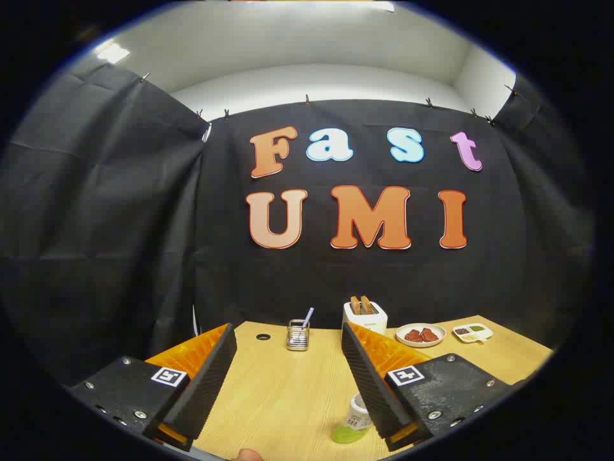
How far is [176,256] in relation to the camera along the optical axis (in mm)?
798

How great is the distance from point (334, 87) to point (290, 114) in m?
0.419

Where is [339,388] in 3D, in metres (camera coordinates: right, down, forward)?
(0.086, 0.418, 0.346)

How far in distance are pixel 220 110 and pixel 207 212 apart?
34.74 inches

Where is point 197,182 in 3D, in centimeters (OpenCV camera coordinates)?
(-58.8, -30.4, 100.0)

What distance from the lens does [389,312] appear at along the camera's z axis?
0.777 metres

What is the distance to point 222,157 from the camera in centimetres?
101.2

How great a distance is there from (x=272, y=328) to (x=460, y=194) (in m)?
1.098

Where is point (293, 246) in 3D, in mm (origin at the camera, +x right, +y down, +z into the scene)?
(-58, 80, 890)

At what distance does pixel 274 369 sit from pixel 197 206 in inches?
36.57

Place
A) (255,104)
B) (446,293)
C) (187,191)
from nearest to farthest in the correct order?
(446,293), (187,191), (255,104)

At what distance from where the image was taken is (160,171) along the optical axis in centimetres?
74.7

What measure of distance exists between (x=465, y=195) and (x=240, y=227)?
3.677ft

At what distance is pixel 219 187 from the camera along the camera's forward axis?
3.234ft

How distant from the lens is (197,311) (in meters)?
0.854

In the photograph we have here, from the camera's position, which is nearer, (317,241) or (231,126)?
(317,241)

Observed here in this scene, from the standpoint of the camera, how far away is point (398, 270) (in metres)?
0.803

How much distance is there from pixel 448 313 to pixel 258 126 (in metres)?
1.475

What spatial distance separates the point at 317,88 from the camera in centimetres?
106.6

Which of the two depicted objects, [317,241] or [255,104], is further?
[255,104]

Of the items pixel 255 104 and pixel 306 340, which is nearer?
pixel 306 340

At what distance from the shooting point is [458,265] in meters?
0.761

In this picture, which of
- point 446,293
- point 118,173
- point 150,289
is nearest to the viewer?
point 118,173
